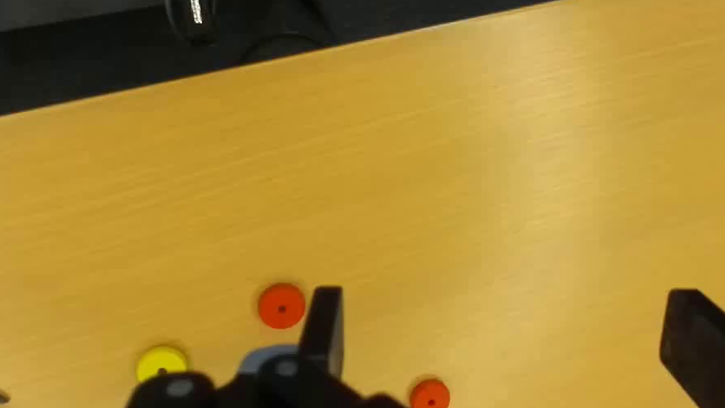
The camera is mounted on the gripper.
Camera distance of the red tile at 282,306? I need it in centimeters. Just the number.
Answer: 48.7
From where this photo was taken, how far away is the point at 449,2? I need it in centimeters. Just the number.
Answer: 127.0
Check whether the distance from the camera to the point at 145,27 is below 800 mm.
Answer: No.
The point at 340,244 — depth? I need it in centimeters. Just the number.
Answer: 48.4
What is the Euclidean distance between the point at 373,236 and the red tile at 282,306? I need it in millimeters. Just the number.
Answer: 93
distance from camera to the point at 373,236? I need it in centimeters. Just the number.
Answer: 48.9
